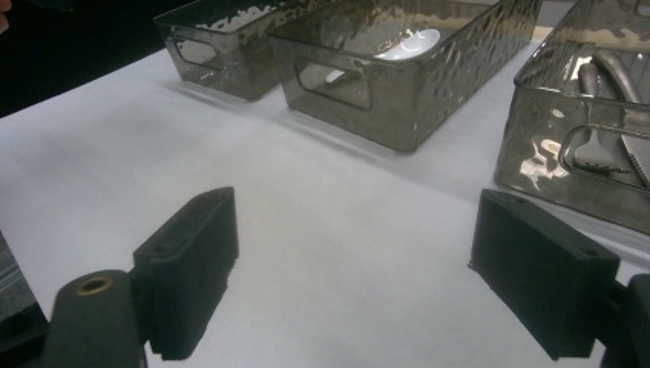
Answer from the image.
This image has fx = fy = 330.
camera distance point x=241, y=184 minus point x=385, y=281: 8.0 cm
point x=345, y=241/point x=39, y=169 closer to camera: Point x=345, y=241
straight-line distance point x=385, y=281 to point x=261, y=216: 10.0 cm
